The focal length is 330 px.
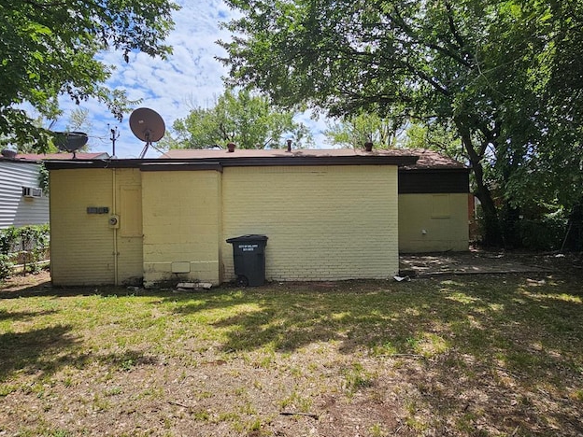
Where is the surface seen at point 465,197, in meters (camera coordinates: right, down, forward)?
(6.70, -0.81, 12.72)

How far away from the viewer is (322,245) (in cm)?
766

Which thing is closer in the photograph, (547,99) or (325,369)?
(325,369)

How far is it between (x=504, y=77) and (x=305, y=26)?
5680mm

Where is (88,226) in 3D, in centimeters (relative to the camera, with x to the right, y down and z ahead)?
(-472, 19, 766)

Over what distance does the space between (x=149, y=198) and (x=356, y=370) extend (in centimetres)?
574

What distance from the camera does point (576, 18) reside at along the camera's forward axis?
5654 mm

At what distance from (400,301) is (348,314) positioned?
48.7 inches

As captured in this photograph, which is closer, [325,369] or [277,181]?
[325,369]

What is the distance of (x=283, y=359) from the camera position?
3.38m

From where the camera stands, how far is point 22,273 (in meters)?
9.18

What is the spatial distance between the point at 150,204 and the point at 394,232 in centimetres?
548

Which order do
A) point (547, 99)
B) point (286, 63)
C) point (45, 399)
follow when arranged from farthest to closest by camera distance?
point (286, 63), point (547, 99), point (45, 399)

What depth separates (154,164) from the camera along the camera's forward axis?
705cm

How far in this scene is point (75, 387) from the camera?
2.86 metres

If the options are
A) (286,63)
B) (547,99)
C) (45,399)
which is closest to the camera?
(45,399)

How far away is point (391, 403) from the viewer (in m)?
2.58

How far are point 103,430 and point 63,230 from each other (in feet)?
22.3

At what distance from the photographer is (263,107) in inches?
1100

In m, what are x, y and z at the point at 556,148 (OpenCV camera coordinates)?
(4.95, -1.30, 6.19)

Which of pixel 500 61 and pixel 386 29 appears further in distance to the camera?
pixel 386 29

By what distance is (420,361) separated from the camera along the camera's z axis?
3.31 meters

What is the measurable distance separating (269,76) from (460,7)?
6059 millimetres
